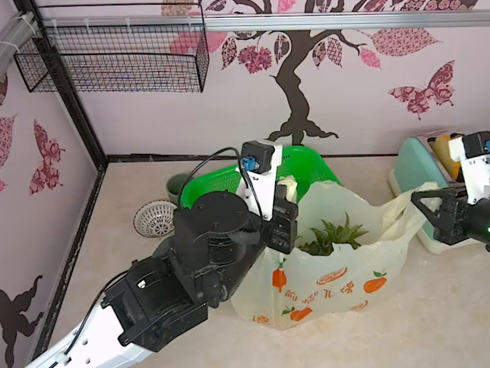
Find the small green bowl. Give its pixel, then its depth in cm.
(177, 184), 107.2 cm
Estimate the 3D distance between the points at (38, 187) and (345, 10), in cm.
81.6
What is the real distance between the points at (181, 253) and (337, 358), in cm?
56.7
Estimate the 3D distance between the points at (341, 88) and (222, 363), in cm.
73.0
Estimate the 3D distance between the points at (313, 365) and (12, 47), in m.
0.873
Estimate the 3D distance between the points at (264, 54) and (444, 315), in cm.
74.3
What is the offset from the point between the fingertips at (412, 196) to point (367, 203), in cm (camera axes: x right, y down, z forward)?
-4.5, 1.4, 11.6
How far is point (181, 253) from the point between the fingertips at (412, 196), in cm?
37.8
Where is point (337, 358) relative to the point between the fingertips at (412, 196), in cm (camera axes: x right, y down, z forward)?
-8.5, 33.6, 22.5
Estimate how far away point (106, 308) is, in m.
0.420
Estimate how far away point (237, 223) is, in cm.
40.1
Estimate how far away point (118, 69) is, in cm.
95.3
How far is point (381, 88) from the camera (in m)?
1.105
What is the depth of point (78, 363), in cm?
39.7
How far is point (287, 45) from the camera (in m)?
1.016
